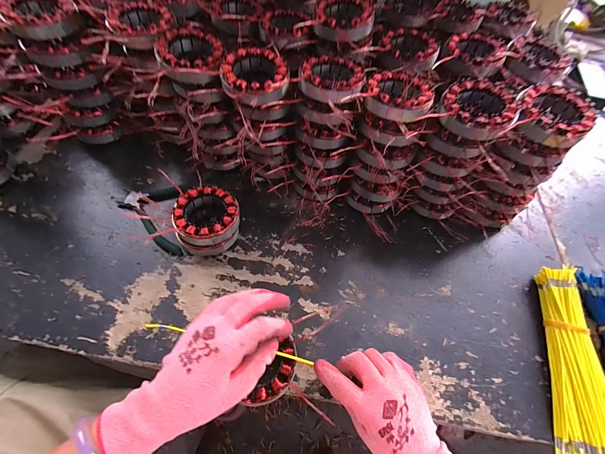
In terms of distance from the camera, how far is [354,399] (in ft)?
0.840

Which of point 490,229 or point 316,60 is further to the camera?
point 490,229

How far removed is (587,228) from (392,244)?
1.166 ft

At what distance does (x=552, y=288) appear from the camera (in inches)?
15.21

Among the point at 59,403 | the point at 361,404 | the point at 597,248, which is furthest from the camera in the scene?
the point at 597,248

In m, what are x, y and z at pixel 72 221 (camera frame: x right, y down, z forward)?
(-0.347, -0.008, 0.416)

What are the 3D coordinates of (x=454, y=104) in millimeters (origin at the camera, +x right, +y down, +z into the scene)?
(185, -148, 335)

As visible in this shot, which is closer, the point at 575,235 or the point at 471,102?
the point at 471,102

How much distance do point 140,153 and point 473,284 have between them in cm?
59.1

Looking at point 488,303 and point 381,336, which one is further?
point 488,303

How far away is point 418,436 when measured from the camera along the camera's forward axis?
0.250 meters

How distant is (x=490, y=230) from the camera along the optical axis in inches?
18.62

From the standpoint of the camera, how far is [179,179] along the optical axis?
49.1 cm

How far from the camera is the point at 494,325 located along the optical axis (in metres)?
0.381

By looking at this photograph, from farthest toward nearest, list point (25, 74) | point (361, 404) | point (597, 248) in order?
1. point (597, 248)
2. point (25, 74)
3. point (361, 404)

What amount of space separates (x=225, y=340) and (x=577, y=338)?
1.418 ft

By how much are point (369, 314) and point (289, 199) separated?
0.749ft

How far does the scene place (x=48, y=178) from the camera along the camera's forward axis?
1.500 ft

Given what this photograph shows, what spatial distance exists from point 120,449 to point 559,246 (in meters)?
0.628

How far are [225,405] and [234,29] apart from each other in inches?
20.47

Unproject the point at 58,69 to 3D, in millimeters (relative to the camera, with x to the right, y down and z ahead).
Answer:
(-357, -230, 403)

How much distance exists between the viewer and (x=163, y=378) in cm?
24.6

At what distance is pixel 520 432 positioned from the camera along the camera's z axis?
314 millimetres
